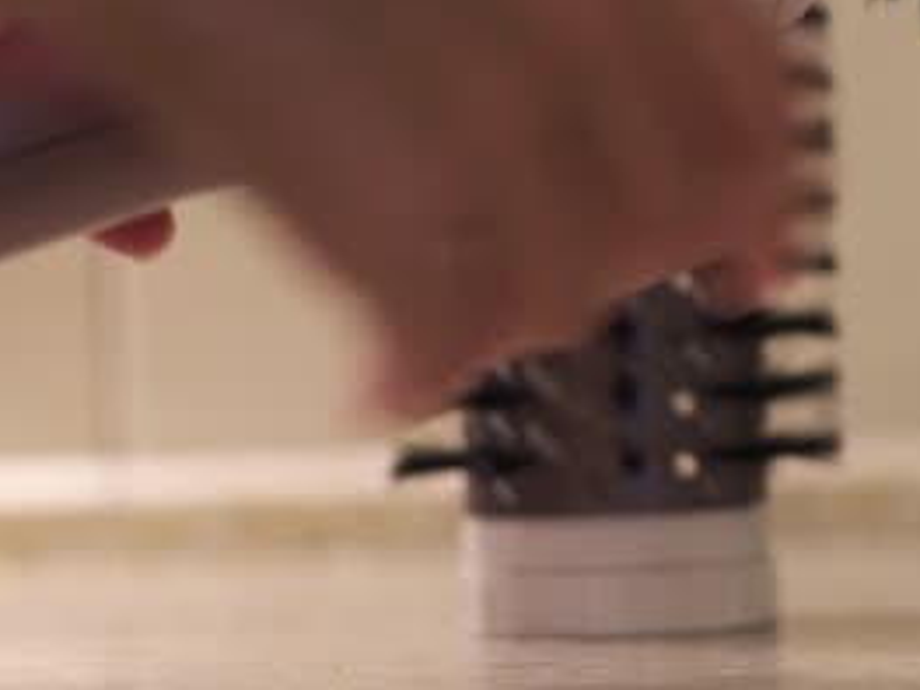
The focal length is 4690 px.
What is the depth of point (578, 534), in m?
0.63
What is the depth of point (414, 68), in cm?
39.0
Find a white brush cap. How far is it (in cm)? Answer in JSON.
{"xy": [620, 576], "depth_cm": 63.0}
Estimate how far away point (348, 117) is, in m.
0.39
